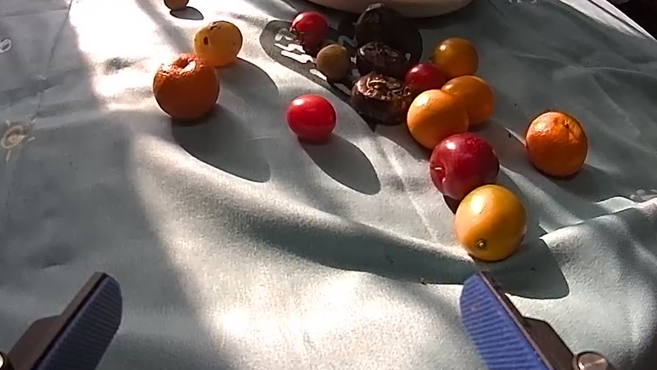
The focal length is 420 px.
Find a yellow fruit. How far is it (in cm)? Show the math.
Position in the image: (217, 42)
Edges: (194, 34), (239, 52)
Size in pixels = sqrt((239 - 194)**2 + (52 - 34)**2) = 48 px
Physical size ~ 3.9 cm
Depth = focal length * physical size / size in pixels = 420 * 3.9 / 48 = 34.1 cm
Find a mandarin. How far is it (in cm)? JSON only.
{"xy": [555, 144], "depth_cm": 22.9}
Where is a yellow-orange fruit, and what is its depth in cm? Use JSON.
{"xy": [489, 222], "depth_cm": 18.0}
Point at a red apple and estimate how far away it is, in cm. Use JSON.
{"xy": [465, 164], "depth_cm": 21.1}
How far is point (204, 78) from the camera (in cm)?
27.1
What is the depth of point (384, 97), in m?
0.270
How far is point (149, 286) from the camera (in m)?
0.189
